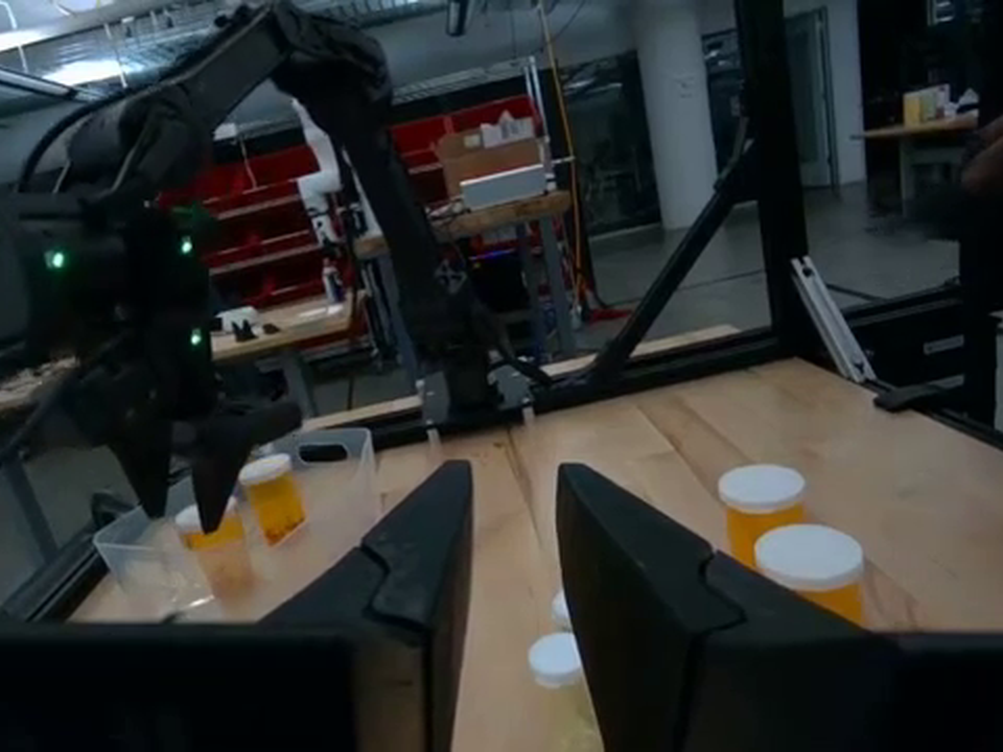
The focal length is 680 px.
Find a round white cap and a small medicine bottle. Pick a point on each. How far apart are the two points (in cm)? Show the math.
Round white cap: pixel (554, 656), depth ≈ 28.6 cm
Small medicine bottle: pixel (759, 487), depth ≈ 37.5 cm
Offset in the image plane ≈ 13.8 cm
Depth offset = 37.5 − 28.6 = 8.9 cm
Distance = √(offset in the image plane² + depth offset²) = √(13.8² + 8.9²) = 16.4 cm
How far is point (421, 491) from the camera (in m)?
0.093
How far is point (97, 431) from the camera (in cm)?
37.4
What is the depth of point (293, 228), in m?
3.779
